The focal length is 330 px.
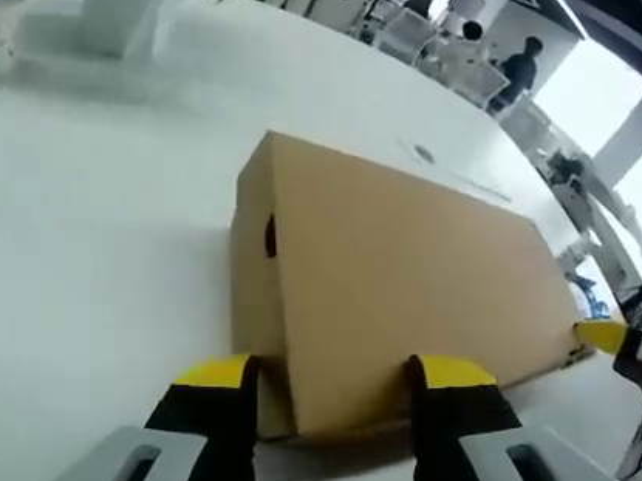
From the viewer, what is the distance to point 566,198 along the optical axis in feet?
11.647

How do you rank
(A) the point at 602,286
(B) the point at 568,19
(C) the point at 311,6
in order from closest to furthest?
(A) the point at 602,286, (C) the point at 311,6, (B) the point at 568,19

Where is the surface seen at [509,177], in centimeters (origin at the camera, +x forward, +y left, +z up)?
(69.4, -46.0, 14.8)

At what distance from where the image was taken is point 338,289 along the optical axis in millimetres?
126

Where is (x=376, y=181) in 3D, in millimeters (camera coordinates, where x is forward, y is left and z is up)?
(174, -30, 32)

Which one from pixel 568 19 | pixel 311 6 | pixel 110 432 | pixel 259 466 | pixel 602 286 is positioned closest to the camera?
pixel 110 432

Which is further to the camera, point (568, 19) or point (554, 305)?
point (568, 19)

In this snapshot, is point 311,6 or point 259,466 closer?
point 259,466

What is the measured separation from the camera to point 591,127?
11.689ft

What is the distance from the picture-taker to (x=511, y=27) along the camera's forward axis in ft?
15.244

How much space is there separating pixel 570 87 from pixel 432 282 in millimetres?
6080

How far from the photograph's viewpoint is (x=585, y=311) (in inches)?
11.98

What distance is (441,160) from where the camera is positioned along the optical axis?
527mm

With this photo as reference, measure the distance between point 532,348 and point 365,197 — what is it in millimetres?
145

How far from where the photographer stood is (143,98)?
0.928ft

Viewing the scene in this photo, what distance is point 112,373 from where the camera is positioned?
14.3 cm

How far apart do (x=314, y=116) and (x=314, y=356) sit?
36.7 cm

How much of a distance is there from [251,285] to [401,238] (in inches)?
2.95

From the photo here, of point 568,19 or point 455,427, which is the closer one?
point 455,427

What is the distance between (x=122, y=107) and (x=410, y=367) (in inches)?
12.87

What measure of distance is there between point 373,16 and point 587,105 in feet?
12.509

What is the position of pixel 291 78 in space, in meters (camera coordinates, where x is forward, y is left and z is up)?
(0.463, 0.047, 0.251)

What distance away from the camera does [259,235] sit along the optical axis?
0.480 feet
